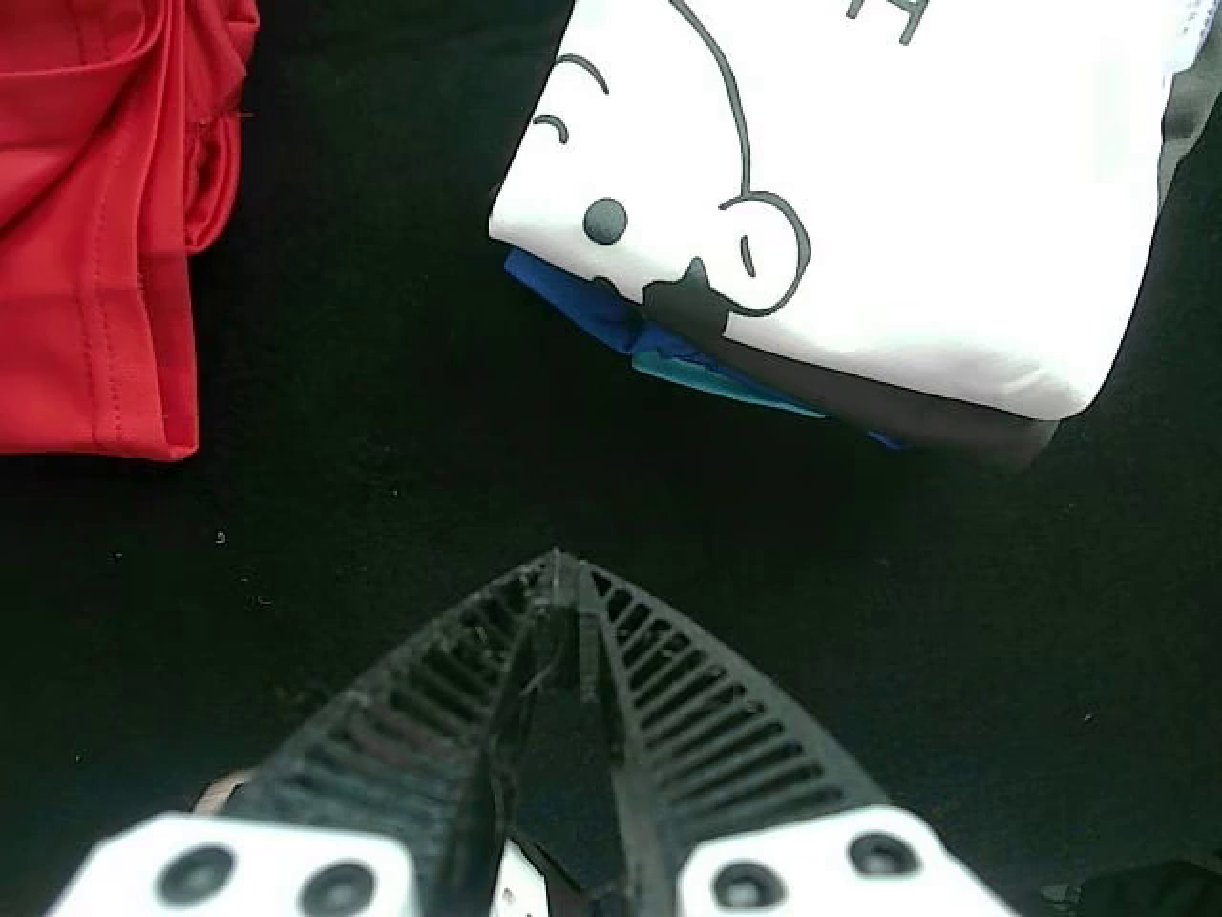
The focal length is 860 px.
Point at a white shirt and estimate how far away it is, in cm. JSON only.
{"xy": [860, 172], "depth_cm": 20.1}
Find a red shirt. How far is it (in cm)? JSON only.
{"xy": [96, 213], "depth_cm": 22.3}
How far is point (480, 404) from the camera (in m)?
0.27
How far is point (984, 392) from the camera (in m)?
0.21
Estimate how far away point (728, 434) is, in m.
0.28
